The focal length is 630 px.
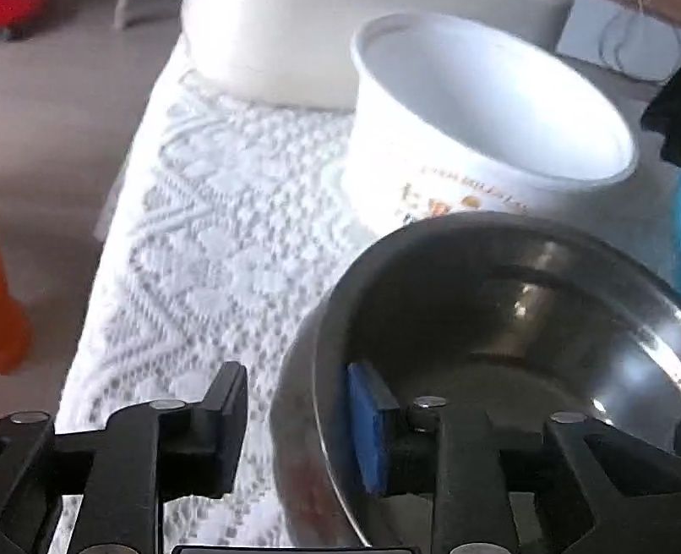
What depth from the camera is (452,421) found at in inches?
3.89

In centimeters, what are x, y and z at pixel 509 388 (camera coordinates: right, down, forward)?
(6.3, 4.2, 22.8)

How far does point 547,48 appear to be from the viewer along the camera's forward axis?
372 mm

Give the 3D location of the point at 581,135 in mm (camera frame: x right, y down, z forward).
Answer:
(130, -73, 315)

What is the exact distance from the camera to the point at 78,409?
0.20 m

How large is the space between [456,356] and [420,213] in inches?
2.83

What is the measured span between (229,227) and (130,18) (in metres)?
1.12

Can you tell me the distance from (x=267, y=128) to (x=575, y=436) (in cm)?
28.8

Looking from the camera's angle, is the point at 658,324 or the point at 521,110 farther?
the point at 521,110

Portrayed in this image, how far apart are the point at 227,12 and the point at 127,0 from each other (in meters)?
1.02

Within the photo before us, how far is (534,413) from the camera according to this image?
22.3 cm

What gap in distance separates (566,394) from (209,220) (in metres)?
0.17

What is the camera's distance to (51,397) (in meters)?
0.62

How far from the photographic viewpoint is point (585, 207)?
0.26 metres

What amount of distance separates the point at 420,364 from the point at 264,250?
0.10 metres

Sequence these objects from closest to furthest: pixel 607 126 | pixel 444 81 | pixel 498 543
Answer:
pixel 498 543, pixel 607 126, pixel 444 81

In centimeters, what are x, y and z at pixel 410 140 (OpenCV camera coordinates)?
(2.8, -5.4, 24.9)

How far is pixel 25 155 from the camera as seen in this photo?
86.8 cm

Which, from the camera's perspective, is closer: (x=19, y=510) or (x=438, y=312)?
(x=19, y=510)

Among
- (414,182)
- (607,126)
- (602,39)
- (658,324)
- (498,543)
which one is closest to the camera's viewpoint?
(498,543)

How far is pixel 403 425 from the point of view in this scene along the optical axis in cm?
10.8

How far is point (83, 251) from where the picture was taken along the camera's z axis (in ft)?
2.54

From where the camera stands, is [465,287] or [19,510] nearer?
[19,510]
